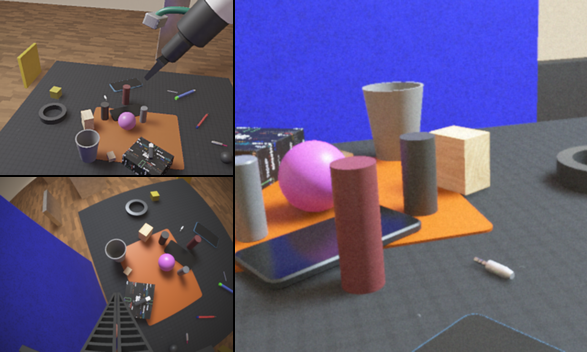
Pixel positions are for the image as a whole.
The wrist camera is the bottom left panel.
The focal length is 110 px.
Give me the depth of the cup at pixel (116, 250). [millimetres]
475 mm
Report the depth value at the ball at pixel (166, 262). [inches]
15.0 in
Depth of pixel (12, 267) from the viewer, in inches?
11.3 in
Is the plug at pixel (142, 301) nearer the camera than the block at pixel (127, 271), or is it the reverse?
the plug
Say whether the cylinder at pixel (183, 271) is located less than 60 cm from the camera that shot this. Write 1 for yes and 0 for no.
1
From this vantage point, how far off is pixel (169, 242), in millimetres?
450 mm
